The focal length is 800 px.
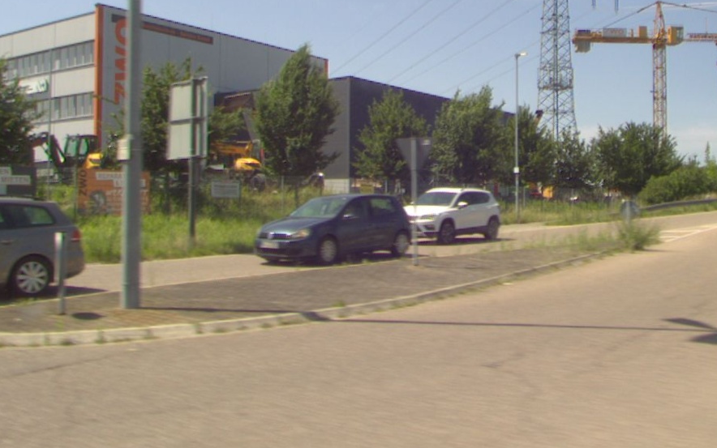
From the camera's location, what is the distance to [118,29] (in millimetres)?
56778

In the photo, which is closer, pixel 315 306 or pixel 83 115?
pixel 315 306

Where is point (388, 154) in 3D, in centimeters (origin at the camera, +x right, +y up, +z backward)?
(177, 381, -4497)

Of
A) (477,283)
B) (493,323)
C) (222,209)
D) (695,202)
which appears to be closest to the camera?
(493,323)

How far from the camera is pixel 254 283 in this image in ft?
42.3

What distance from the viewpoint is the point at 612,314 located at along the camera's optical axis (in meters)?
10.5

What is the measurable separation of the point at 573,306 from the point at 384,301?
2.73 m

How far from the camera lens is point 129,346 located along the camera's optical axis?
27.8 feet

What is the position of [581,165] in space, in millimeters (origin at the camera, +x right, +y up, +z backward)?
(17472, 4408, -60907)

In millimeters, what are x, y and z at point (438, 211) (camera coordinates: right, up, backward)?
(2355, 373, -23102)

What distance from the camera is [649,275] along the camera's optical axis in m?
15.8

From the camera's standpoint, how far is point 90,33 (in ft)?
188

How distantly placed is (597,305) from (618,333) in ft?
7.45

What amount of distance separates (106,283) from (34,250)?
1.83 m

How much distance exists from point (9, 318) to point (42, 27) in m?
57.1

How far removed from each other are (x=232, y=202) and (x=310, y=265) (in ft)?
78.1

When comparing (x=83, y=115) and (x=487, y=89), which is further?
(x=83, y=115)

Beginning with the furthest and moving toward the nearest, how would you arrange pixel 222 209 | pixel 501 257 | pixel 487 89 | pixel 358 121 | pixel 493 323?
pixel 358 121, pixel 487 89, pixel 222 209, pixel 501 257, pixel 493 323

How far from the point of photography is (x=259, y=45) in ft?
218

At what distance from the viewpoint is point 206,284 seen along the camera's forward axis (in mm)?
12776

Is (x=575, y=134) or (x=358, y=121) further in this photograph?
(x=575, y=134)

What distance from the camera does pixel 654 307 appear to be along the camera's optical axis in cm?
1130

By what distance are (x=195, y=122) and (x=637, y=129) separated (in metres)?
61.9
